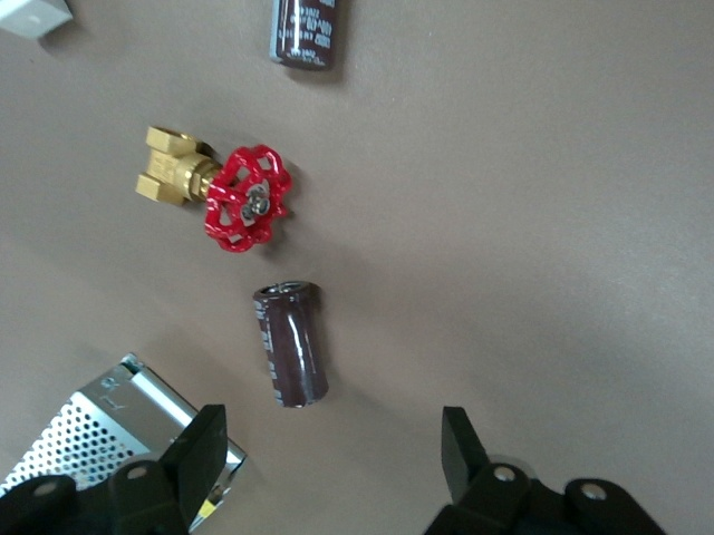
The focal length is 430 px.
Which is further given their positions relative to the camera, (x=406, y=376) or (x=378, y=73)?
(x=406, y=376)

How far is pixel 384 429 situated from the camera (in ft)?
0.828

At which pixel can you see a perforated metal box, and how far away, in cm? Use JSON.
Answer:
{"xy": [106, 417], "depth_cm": 23.0}

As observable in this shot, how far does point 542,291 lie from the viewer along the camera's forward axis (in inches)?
8.73

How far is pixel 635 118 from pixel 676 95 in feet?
0.061

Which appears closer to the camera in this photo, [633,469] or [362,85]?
[362,85]

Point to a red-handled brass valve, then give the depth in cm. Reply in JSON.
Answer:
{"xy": [244, 198], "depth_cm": 18.7}

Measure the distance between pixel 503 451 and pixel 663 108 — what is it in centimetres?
19.3

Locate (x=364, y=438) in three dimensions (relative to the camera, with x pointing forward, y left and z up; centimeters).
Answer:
(25.6, -0.2, -9.9)

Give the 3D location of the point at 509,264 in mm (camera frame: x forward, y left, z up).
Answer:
(221, -76, 4)

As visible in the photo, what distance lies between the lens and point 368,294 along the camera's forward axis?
234 millimetres

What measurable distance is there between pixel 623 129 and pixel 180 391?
28.0cm

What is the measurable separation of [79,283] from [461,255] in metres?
0.222

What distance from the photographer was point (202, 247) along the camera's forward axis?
24.1cm

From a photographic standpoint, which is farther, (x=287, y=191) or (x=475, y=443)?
(x=287, y=191)

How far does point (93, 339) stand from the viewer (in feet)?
0.866

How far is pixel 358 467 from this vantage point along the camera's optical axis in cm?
26.1

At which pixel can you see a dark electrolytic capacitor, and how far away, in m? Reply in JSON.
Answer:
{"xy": [290, 344], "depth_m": 0.220}

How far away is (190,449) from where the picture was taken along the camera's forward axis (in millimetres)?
123

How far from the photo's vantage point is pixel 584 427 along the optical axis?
0.236 meters
